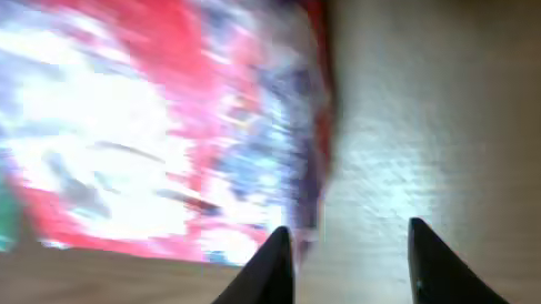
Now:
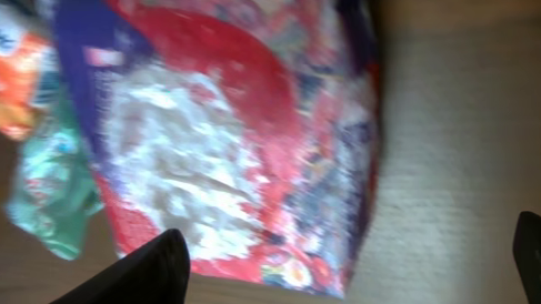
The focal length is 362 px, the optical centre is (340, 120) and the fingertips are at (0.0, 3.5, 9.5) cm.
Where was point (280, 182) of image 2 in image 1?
[206, 144]
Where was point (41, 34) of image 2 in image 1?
out of view
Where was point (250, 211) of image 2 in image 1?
[178, 180]
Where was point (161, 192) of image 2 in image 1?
[69, 166]
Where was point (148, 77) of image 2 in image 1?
[29, 27]
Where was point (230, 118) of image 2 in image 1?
[134, 72]
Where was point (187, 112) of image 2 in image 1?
[81, 68]
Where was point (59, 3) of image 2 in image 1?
out of view
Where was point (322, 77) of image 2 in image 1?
[239, 13]
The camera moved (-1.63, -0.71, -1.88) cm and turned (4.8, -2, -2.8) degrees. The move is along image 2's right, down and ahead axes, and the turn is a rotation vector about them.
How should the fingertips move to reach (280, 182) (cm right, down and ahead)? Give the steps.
Match in image 1: (206, 144)
Lens distortion: small
With the camera's turn undone = (206, 144) rotated by (-4.8, 2, 2.8) degrees = (217, 168)
Parallax in x = 217 - 280 = -63 px
Pixels from centre = 217 - 340 = -123 px
Depth = (focal length × move right - pixels from centre × move ahead) / parallax = (362 × (-1.63) - (-123) × (-1.88)) / (-63) = (-590.06 - 231.24) / (-63) = -821.3 / (-63) = 13.0 cm
Right of the camera = (x - centre x) × depth / focal length = (280 - 340) × 13.0 / 362 = -2.2 cm
Down from the camera = (y - centre y) × depth / focal length = (182 - 120) × 13.0 / 362 = 2.2 cm
From the fingertips = (right, down, depth) - fingertips = (-2.2, 2.2, 13.0) - (0.0, 3.5, 9.5) = (-2.2, -1.3, 3.5) cm
Between the fingers? no
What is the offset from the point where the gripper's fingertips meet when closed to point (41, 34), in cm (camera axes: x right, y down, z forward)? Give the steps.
Match in image 1: out of view, so can't triangulate
Estimated depth ≈ 17.4 cm
Right of the camera ≈ -14.6 cm
Down from the camera ≈ -4.2 cm
From the fingertips = (right, down, depth) - fingertips = (-14.6, -4.2, 17.4) - (0.0, 3.5, 9.5) = (-14.6, -7.7, 7.9) cm
Between the fingers? no
